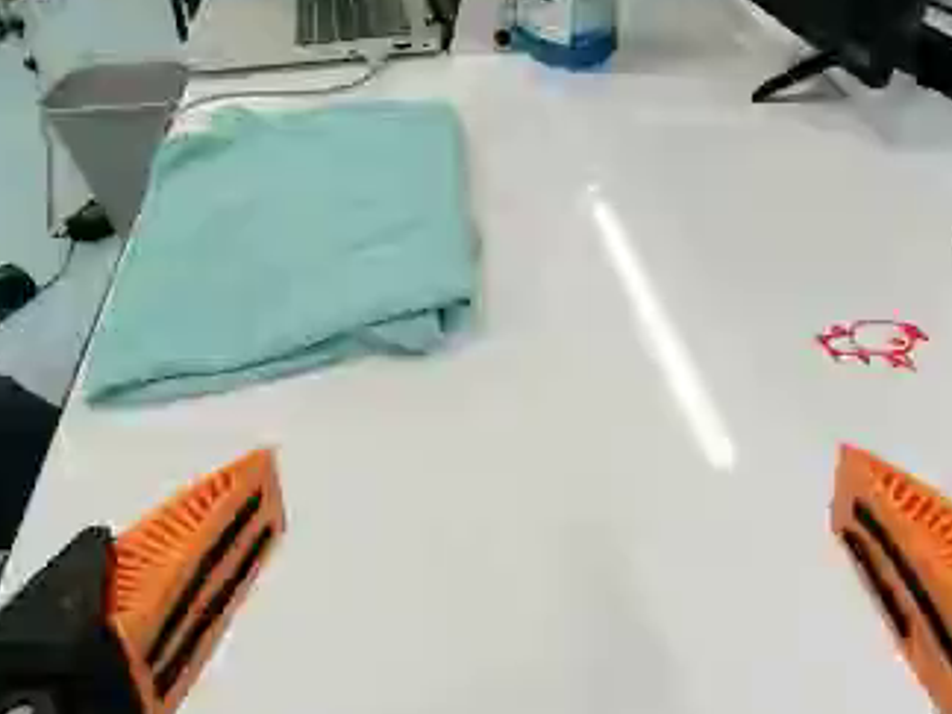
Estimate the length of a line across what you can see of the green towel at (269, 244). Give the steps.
Actual size ≈ 19.4 cm
Edge pixels: (119, 266), (474, 215)
Size in the image = √((474 − 119)² + (266 − 215)²) = 359 px
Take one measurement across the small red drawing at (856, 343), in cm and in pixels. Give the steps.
Actual size ≈ 4.8 cm
Edge pixels: (821, 343), (921, 343)
Size in the image = 921 − 821 = 100 px
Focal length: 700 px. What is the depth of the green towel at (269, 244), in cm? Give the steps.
Distance from the camera = focal length × actual size ÷ size in the image = 700 × 19.4 ÷ 359 = 37.8 cm
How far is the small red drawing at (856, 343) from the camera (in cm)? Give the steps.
Distance from the camera = focal length × actual size ÷ size in the image = 700 × 4.8 ÷ 100 = 33.6 cm
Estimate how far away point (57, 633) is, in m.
0.11
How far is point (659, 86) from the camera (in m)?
0.57
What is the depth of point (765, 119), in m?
0.53
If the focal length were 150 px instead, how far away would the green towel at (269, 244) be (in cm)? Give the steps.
Distance from the camera = focal length × actual size ÷ size in the image = 150 × 19.4 ÷ 359 = 8.1 cm
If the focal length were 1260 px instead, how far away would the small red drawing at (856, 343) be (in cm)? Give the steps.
Distance from the camera = focal length × actual size ÷ size in the image = 1260 × 4.8 ÷ 100 = 60.5 cm
